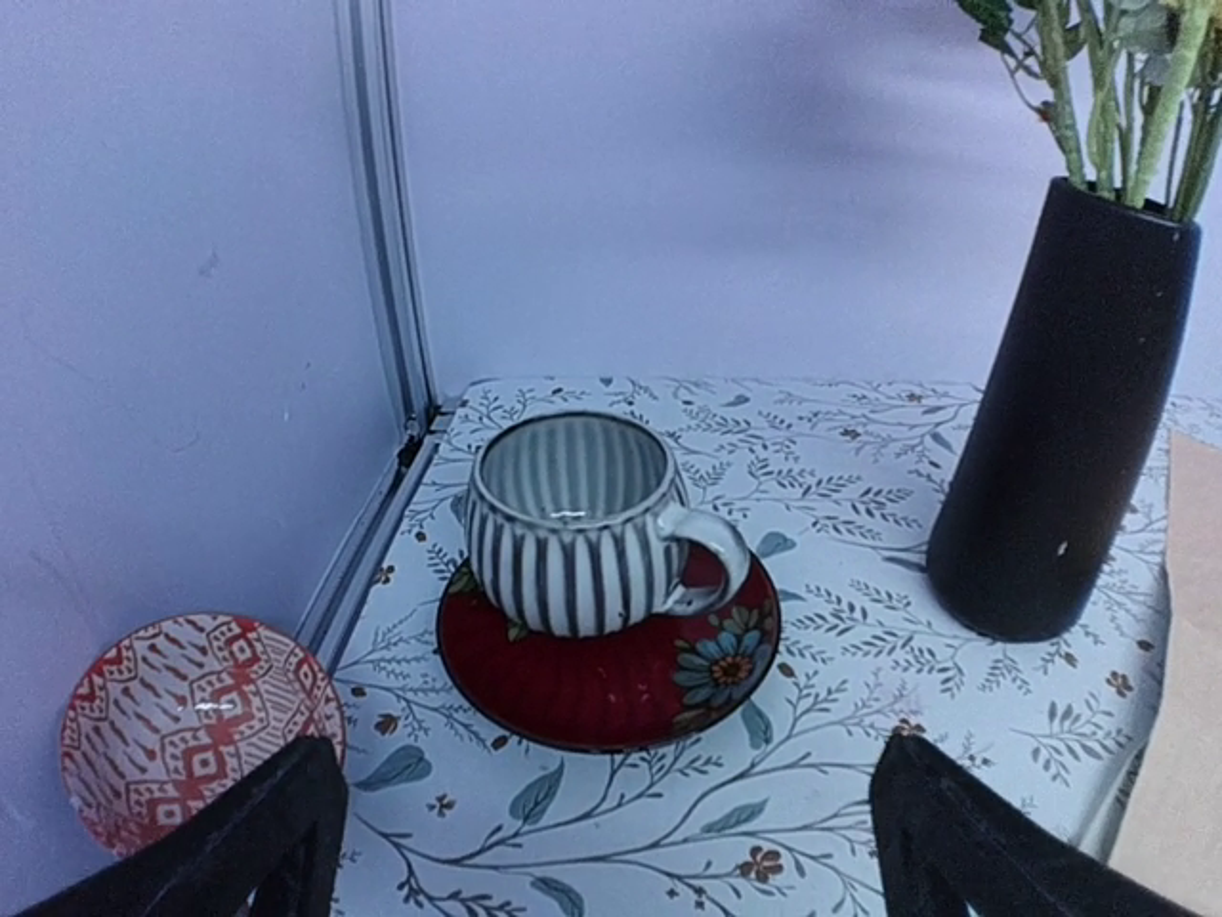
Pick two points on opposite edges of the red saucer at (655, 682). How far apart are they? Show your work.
Real size ≈ 14.4 cm
Edge pixels: (442, 658), (776, 654)
Size in the image = √((776 - 442)² + (658 - 654)²) = 334 px
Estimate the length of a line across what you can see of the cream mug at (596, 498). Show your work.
Real size ≈ 10.3 cm
Edge pixels: (577, 411), (625, 628)
Size in the image = √((625 - 577)² + (628 - 411)²) = 222 px
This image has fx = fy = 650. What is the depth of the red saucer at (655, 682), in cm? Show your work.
Distance from the camera = focal length × real size / size in the image = 650 × 14.4 / 334 = 28.0 cm
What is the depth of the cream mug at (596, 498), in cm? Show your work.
Distance from the camera = focal length × real size / size in the image = 650 × 10.3 / 222 = 30.2 cm
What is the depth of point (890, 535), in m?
0.35
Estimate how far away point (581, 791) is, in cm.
23.2
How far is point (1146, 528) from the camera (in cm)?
33.5
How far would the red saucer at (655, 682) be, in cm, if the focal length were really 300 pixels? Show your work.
Distance from the camera = focal length × real size / size in the image = 300 × 14.4 / 334 = 12.9 cm
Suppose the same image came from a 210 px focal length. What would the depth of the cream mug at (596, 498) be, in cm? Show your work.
Distance from the camera = focal length × real size / size in the image = 210 × 10.3 / 222 = 9.7 cm
